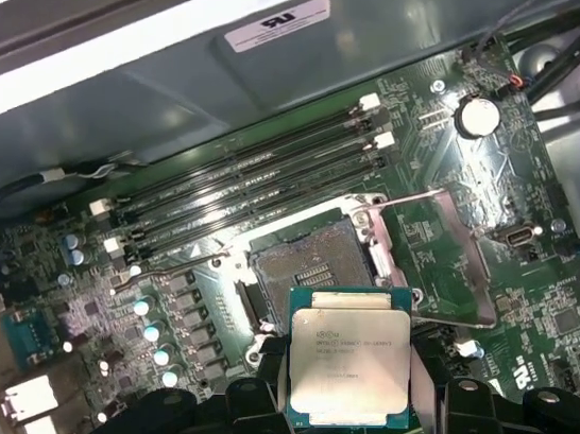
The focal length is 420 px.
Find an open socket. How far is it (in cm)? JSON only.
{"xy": [310, 265], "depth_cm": 23.0}
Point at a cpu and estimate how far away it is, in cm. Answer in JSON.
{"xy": [350, 352], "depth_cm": 14.5}
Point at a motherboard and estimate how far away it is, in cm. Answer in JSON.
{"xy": [539, 299], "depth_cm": 23.4}
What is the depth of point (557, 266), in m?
0.234
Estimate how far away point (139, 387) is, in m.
0.236
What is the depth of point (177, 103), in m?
0.156
